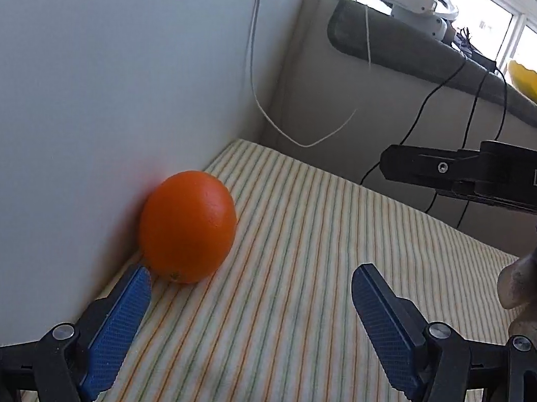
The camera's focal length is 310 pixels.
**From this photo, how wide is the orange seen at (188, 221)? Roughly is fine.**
59mm

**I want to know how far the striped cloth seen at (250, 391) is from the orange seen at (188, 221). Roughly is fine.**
103mm

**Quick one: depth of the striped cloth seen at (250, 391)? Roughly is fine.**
144mm

